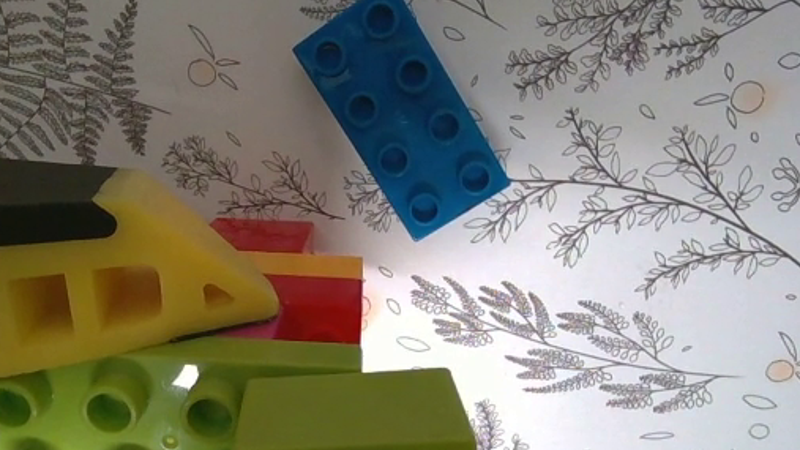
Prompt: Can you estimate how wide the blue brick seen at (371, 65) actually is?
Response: 3.1 cm

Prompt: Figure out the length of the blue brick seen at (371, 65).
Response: 6.2 cm

